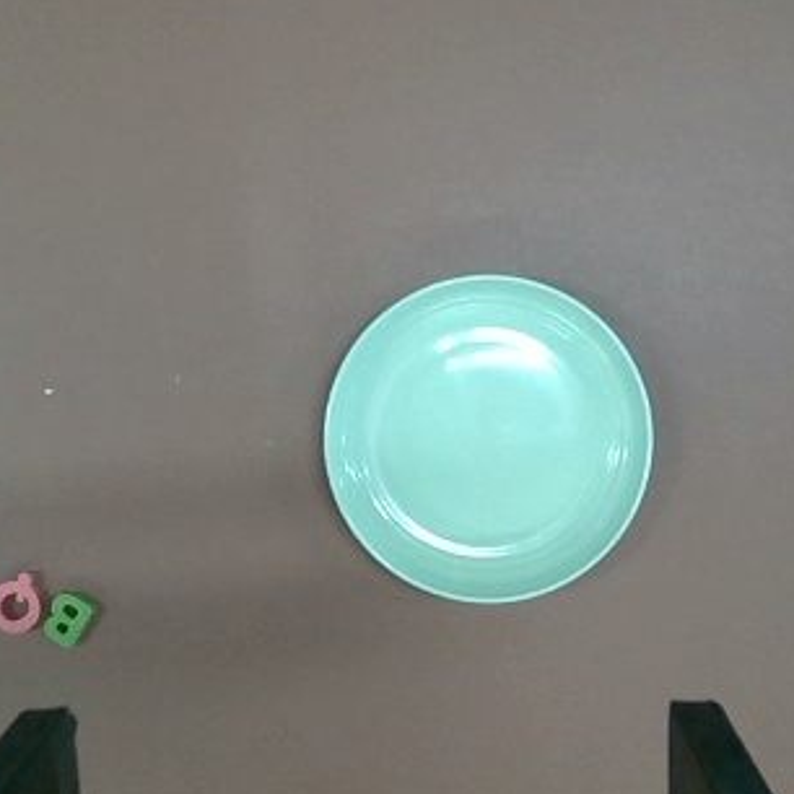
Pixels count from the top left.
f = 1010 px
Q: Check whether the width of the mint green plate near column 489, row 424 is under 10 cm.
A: no
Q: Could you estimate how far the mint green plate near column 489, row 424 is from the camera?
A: approximately 62.4 cm
